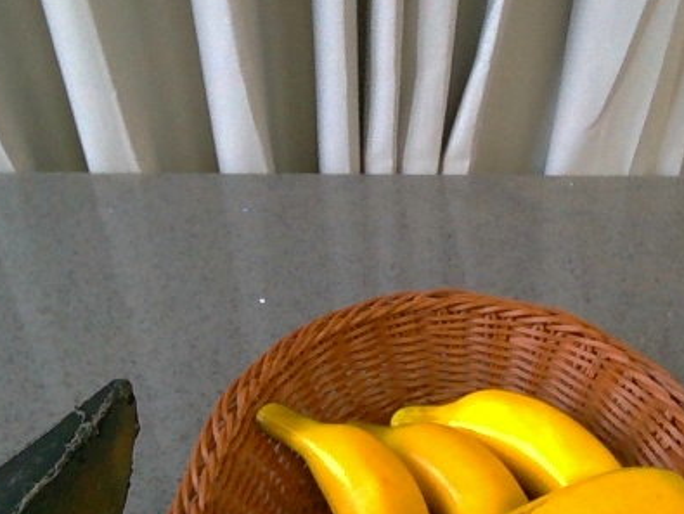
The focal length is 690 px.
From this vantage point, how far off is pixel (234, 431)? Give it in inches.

12.7 inches

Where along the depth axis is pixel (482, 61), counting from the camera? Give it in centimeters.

58.0 centimeters

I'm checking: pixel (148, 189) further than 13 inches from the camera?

yep

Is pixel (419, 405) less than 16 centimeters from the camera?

nope

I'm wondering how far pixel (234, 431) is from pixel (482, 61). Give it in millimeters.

395 millimeters

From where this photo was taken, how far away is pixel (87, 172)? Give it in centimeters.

73.4 centimeters

